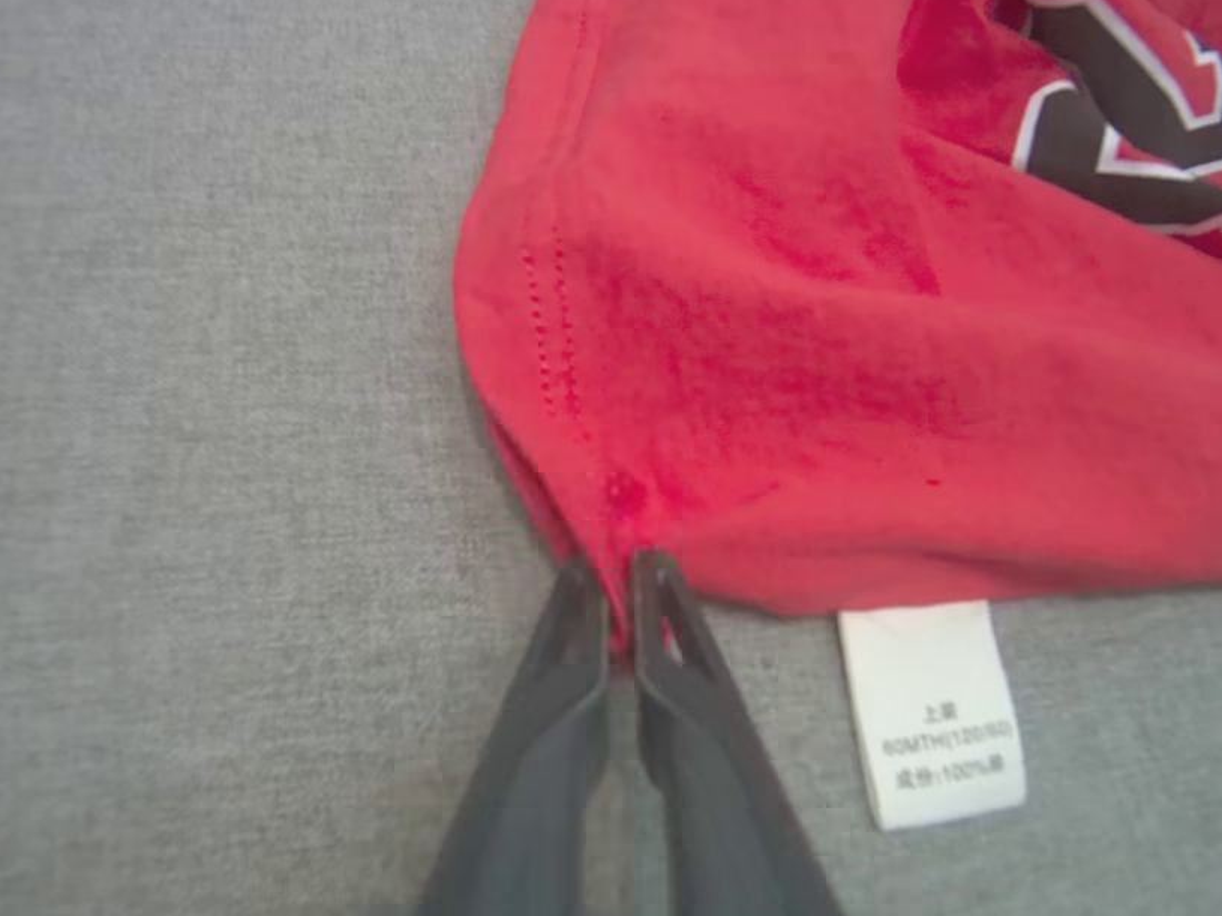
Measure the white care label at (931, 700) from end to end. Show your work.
True span ≈ 3.2 cm
Edge pixels: (916, 607), (952, 822)
Span in pixels = √((952 - 916)² + (822 - 607)²) = 218 px
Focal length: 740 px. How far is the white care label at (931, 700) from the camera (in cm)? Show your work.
Distance = focal length · true span / span in pixels = 740 · 3.2 / 218 = 10.9 cm
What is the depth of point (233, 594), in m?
0.097
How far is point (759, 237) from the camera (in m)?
0.129
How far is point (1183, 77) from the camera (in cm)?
15.8
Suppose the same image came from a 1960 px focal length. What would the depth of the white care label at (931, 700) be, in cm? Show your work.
Distance = focal length · true span / span in pixels = 1960 · 3.2 / 218 = 28.8 cm
